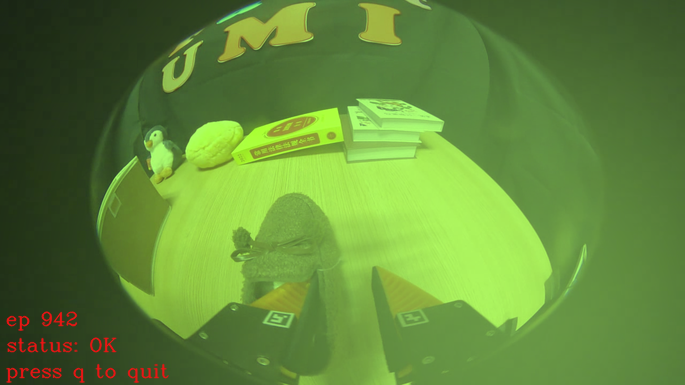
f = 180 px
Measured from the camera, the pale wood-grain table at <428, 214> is 24.5 centimeters away.
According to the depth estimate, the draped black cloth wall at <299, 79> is 45.5 centimeters from the camera.
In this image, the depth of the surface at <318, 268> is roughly 13.1 centimeters.
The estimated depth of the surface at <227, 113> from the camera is 49.2 centimeters.
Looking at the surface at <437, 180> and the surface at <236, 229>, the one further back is the surface at <437, 180>.
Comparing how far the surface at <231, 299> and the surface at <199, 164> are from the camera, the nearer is the surface at <231, 299>.
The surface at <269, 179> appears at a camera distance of 32.1 centimeters.
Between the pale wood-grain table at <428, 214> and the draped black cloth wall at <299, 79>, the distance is 61.5 centimeters.
